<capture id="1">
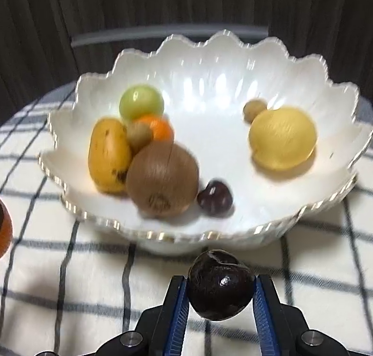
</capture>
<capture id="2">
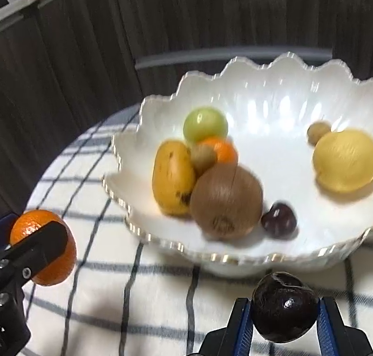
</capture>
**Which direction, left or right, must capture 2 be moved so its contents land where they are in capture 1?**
Left

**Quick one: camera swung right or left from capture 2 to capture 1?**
Right

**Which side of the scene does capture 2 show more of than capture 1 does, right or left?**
Left

